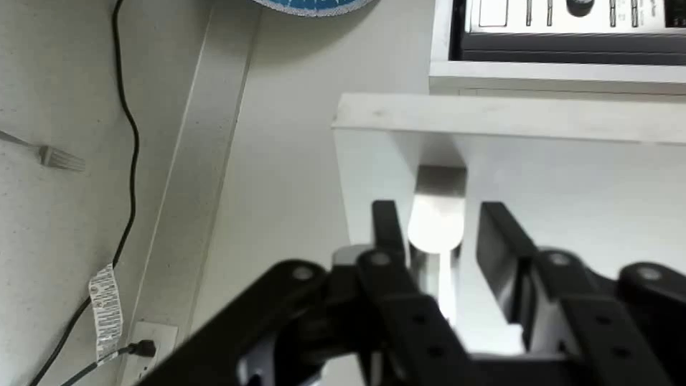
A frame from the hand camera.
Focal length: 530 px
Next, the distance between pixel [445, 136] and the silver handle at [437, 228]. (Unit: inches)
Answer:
1.2 in
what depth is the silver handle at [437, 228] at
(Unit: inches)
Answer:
6.5 in
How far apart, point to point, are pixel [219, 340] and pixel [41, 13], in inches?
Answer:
27.9 in
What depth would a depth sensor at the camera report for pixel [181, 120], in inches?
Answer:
39.1 in
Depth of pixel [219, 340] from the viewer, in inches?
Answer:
3.8 in
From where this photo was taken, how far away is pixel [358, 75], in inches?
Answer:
38.5 in
